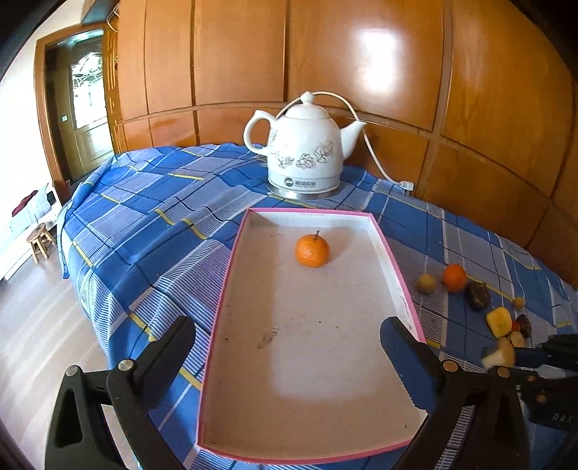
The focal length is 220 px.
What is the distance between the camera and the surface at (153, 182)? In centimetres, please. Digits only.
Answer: 49.1
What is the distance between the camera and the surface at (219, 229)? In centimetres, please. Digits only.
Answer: 32.5
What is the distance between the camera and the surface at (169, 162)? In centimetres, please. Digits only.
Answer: 59.4
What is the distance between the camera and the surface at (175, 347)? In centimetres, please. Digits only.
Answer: 8.1
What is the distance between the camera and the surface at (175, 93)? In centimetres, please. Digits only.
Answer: 62.2
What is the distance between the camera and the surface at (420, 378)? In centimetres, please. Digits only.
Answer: 6.3
